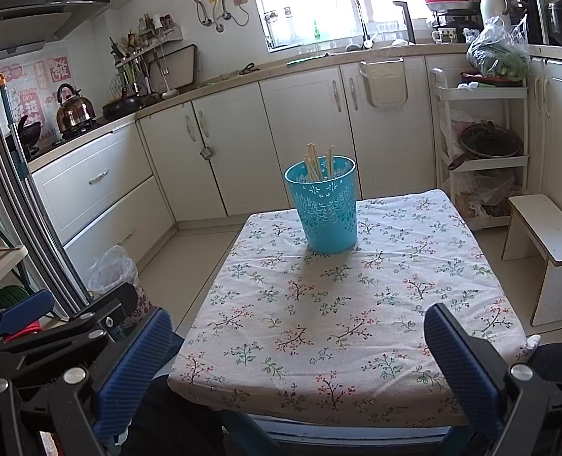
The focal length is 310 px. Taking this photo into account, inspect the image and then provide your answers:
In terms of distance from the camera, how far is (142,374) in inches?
3.51

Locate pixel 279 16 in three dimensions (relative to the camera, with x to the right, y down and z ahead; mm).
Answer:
(-25, -1269, 1570)

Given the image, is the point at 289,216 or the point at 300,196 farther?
the point at 289,216

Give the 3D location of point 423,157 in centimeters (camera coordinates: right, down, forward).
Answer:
(63.0, -31.5, 126.1)

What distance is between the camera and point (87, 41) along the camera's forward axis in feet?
5.178

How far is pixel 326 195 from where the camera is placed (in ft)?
1.710

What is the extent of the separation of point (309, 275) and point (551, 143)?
0.940m

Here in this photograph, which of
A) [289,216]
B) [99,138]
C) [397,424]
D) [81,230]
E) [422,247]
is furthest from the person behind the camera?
[99,138]

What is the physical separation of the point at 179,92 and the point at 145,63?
410 millimetres

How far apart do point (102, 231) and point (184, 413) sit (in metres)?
1.165

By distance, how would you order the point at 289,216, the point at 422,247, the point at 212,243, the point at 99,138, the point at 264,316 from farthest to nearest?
the point at 212,243 → the point at 99,138 → the point at 289,216 → the point at 422,247 → the point at 264,316

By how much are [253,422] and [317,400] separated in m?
0.277

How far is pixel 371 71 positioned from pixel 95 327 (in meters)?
1.183

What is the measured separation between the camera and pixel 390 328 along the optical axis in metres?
0.395

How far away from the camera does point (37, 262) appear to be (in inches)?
21.59

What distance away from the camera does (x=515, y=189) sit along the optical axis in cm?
100.5

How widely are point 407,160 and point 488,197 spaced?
0.405 m

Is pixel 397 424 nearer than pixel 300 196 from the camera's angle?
Yes

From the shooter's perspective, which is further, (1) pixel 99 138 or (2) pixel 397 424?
(1) pixel 99 138

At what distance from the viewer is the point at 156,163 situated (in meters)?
1.632

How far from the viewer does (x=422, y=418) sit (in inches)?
11.61

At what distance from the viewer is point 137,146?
1.537 meters

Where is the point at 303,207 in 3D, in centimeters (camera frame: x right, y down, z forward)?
(4.0, -3.7, 55.6)
